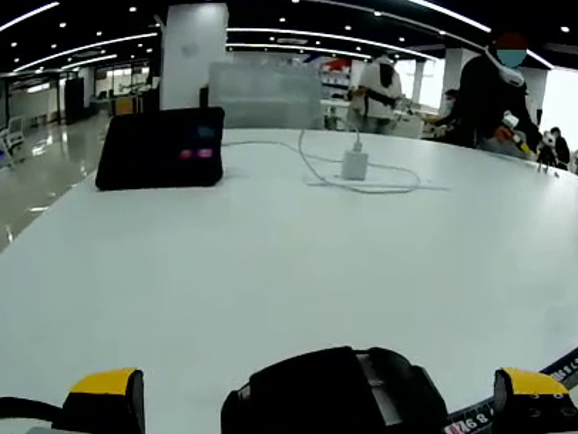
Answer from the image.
(1) how much further back is the spot at pixel (x=536, y=177) compared to the spot at pixel (x=325, y=346)
Use a full sentence.
Solution: The spot at pixel (x=536, y=177) is more remote from the camera than the spot at pixel (x=325, y=346) by 0.655m.
(2) So how far away from us is the spot at pixel (x=498, y=340) in this picture? Use a full sentence.
Solution: The picture puts the spot at pixel (x=498, y=340) at a depth of 0.189m.
(3) Estimate how far from the lens the spot at pixel (x=237, y=161) is. Use a full sentence.
Solution: From the lens, the spot at pixel (x=237, y=161) is about 0.643m away.
(4) I need to know which of the spot at pixel (x=291, y=263) and the spot at pixel (x=83, y=121) is farther from the camera. Use a full sentence.
Solution: Of the spot at pixel (x=291, y=263) and the spot at pixel (x=83, y=121), the one with the larger depth is the spot at pixel (x=83, y=121).
(5) How far is the spot at pixel (x=530, y=76) from me, looking through this camera? Use a full sentence.
Solution: The z-distance from the camera to the spot at pixel (x=530, y=76) is 4.109m.
(6) How far off is the spot at pixel (x=83, y=121) from the spot at pixel (x=530, y=76)? Use a full sentence.
Solution: As the crow flies, the spot at pixel (x=530, y=76) to the spot at pixel (x=83, y=121) is 8.564m.
